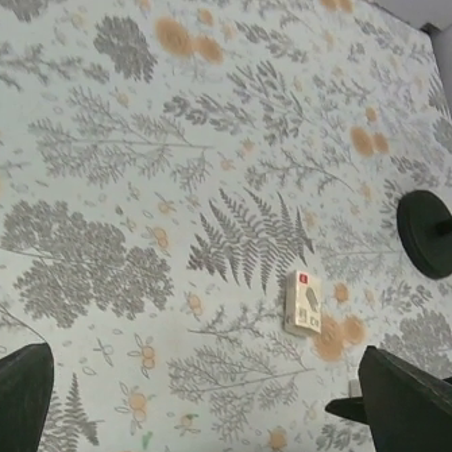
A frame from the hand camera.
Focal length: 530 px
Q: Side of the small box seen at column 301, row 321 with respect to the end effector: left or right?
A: right
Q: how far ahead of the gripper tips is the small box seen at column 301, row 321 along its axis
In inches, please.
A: approximately 8 in
